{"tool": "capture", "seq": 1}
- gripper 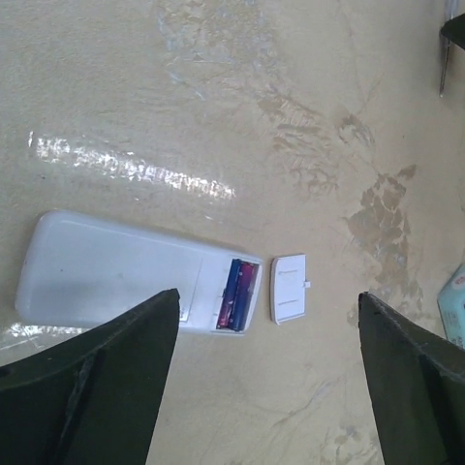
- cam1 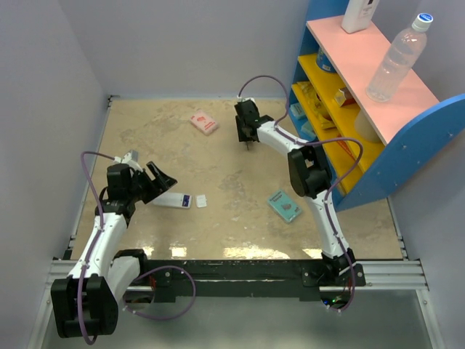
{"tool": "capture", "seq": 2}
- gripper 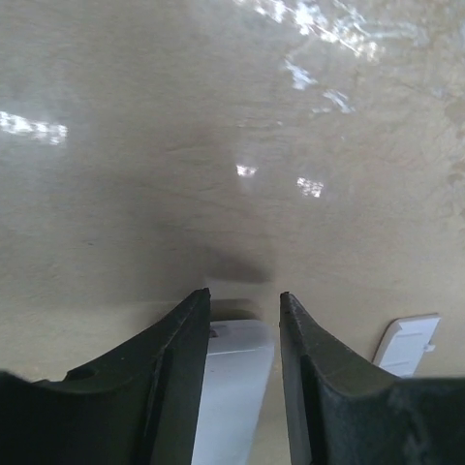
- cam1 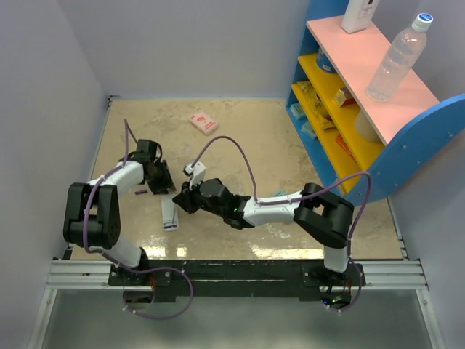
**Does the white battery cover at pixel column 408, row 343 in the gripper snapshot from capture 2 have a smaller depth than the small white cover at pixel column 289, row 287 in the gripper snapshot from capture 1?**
Yes.

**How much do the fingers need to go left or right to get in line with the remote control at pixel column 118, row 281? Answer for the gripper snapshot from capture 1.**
7.8cm left.

